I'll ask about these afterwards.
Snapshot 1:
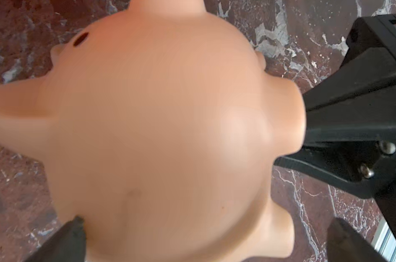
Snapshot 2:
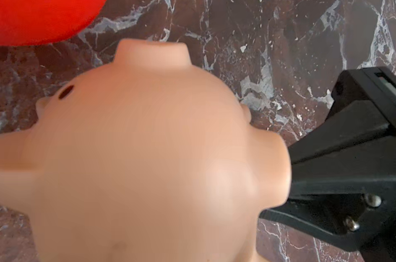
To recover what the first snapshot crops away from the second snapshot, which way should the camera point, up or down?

up

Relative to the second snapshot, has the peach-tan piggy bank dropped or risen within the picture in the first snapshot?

risen

